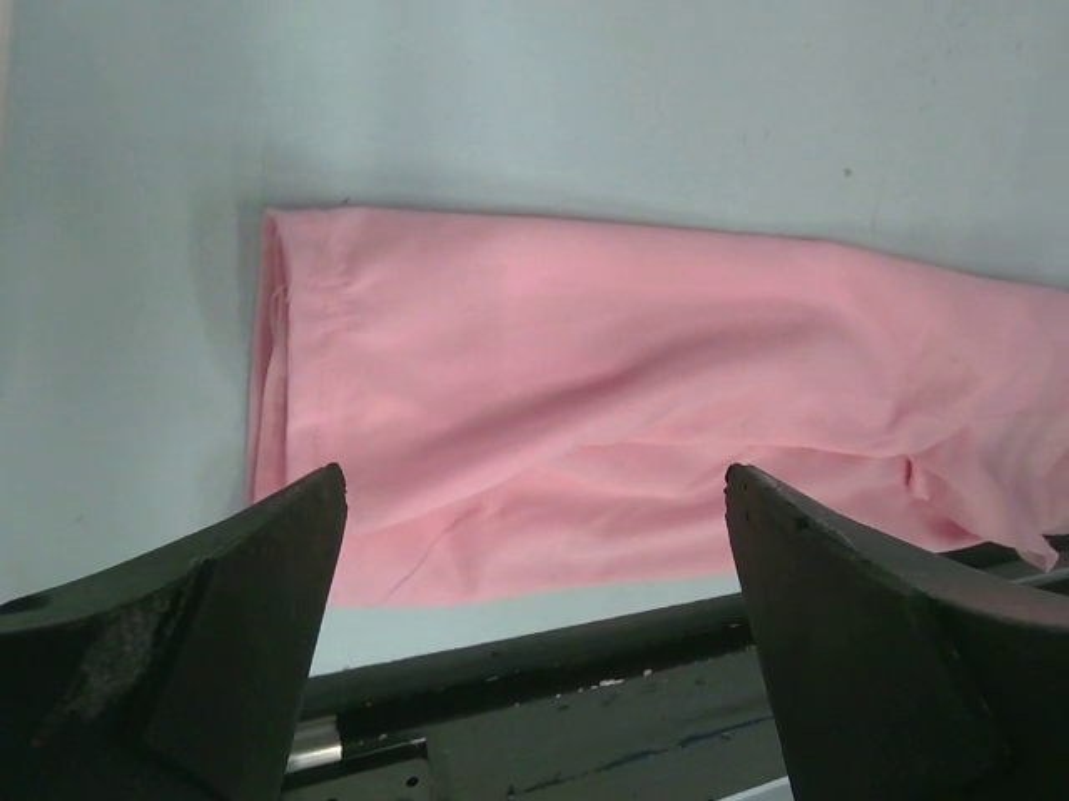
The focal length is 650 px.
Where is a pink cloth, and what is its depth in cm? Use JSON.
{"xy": [537, 392], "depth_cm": 29.2}
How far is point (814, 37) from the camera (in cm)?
30.9
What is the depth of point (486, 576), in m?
0.31
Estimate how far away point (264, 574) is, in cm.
10.6
